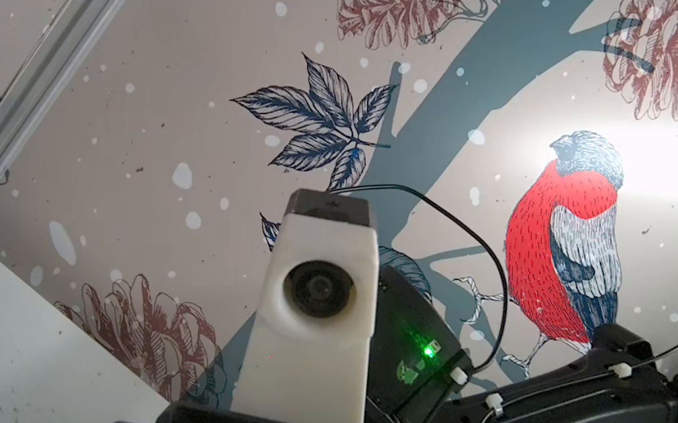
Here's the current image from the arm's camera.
The spot at pixel (235, 34) or the spot at pixel (542, 358): which one is nearer the camera?
=> The spot at pixel (235, 34)
What's the range from the camera to the spot at pixel (552, 346)? (Unit: metres)
=> 0.729 m
When you look at this picture and think about how far things are from the camera, which would you say is nearer, the spot at pixel (293, 108) or the spot at pixel (604, 320)?
=> The spot at pixel (293, 108)
How far away from the viewer does the spot at pixel (143, 234) sit? (Unit: metres)
=> 0.630 m
Please tell me the depth of the spot at pixel (597, 22) as seen from the camera. (Unit: metres)
=> 0.678 m
What is the Euclidean distance between the spot at pixel (552, 346) and the spot at pixel (235, 34)? (Unit: metres)
=> 0.633 m
